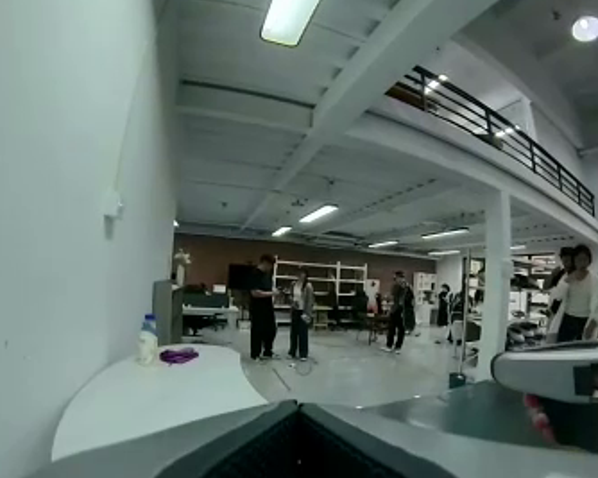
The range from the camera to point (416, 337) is 5.03 metres.
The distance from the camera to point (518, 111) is 4.45 metres.
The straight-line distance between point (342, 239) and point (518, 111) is 4.58 metres.
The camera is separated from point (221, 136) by 2.85 metres.
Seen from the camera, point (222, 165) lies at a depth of 3.55 metres.
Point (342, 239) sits 5.62 metres from the camera.
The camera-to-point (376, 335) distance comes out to 5.34 metres.
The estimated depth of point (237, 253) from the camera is 5.58 metres.
